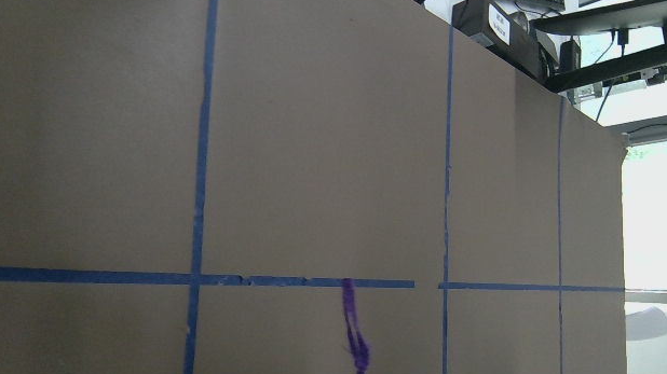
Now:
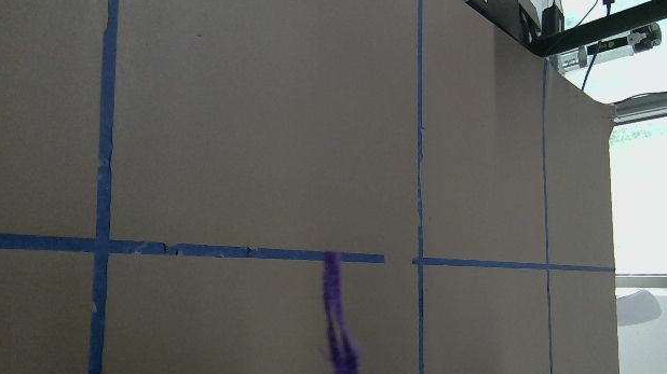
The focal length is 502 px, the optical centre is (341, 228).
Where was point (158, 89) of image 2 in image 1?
[238, 149]
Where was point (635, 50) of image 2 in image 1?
[648, 83]
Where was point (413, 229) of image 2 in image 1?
[439, 257]
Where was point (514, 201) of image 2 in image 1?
[530, 228]
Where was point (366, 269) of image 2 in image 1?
[398, 294]
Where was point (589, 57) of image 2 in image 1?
[605, 89]
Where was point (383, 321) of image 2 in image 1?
[412, 340]
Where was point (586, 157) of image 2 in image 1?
[599, 185]
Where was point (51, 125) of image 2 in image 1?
[161, 184]
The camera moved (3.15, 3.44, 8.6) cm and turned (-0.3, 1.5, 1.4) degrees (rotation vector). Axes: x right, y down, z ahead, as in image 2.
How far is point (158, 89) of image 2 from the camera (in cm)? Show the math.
In image 1: (238, 149)
Lens distortion: small
With the camera's turn undone = (238, 149) rotated by (0.3, -1.5, -1.4) degrees = (222, 149)
Parallax in x = 222 - 158 = 64 px
Pixels from centre = 222 - 341 = -119 px
Depth = (focal length * move right - pixels from centre * move ahead) / parallax = (502 * 3.15 - (-119) * 8.6) / 64 = (1581.3 - (-1023.4)) / 64 = 2604.7 / 64 = 40.7 cm
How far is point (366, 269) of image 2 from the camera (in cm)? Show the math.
In image 1: (398, 294)
Lens distortion: small
With the camera's turn undone = (398, 294) rotated by (0.3, -1.5, -1.4) degrees = (386, 290)
Parallax in y = 290 - 269 = 21 px
Pixels from centre = 290 - 228 = 62 px
Depth = (focal length * move down - pixels from centre * move ahead) / parallax = (502 * 3.44 - 62 * 8.6) / 21 = (1726.88 - 533.2) / 21 = 1193.68 / 21 = 56.8 cm
